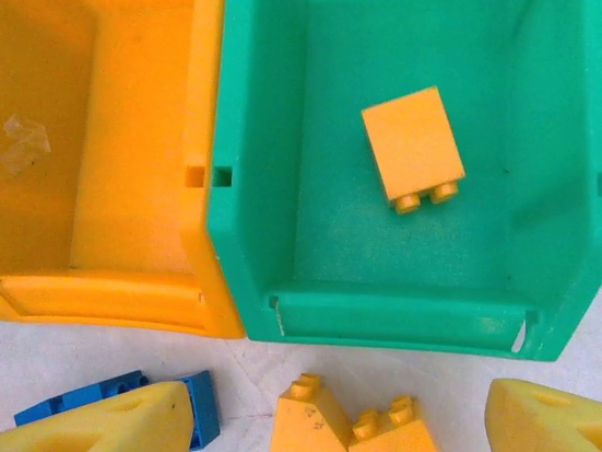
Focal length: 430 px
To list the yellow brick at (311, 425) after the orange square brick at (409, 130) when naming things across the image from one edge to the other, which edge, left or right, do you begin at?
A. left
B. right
B.

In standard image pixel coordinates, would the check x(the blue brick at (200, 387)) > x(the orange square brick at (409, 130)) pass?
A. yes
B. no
B.

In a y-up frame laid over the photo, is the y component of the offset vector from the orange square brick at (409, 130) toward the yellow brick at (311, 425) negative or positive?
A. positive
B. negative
B.

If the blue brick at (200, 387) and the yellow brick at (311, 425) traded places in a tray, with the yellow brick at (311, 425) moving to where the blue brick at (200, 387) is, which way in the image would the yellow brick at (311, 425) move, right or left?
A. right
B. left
B.

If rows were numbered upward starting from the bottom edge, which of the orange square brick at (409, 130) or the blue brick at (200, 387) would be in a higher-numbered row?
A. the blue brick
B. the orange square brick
B.

